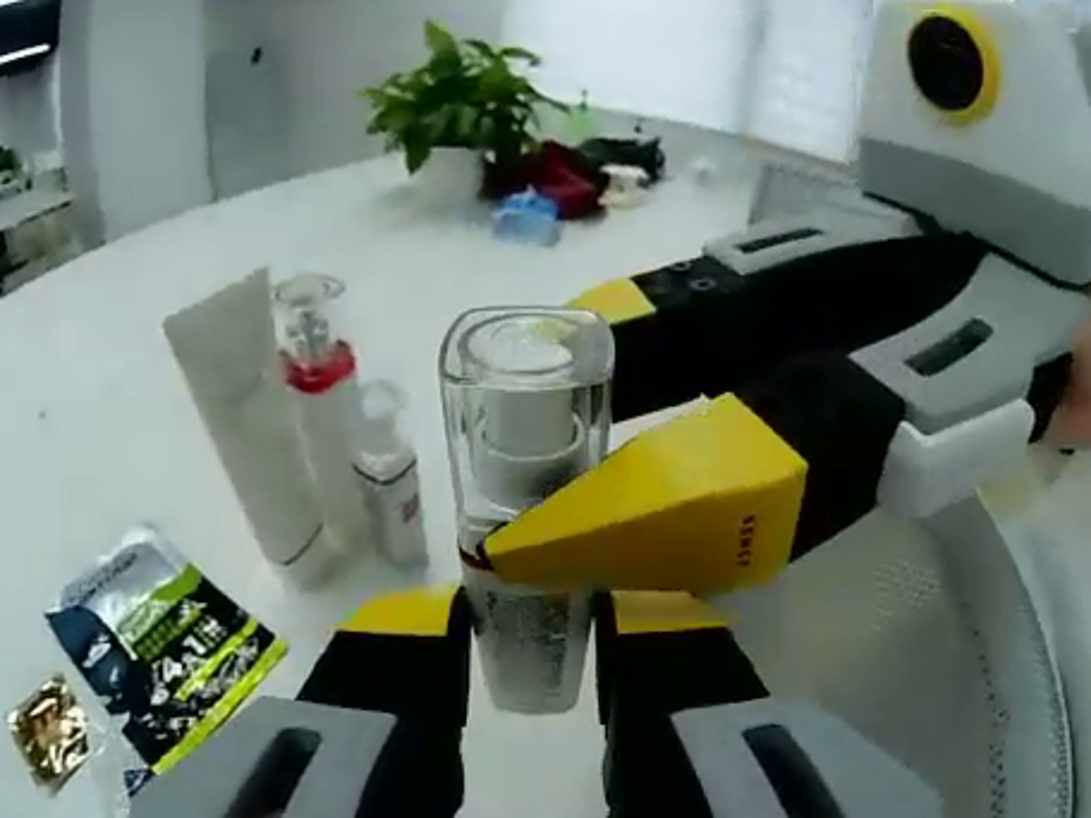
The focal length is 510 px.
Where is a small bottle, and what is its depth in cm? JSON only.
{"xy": [384, 455], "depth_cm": 24.1}
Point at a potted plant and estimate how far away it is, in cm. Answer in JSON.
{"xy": [458, 113], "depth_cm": 81.2}
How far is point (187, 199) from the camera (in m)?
2.40
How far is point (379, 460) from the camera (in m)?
0.24
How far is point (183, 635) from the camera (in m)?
0.22
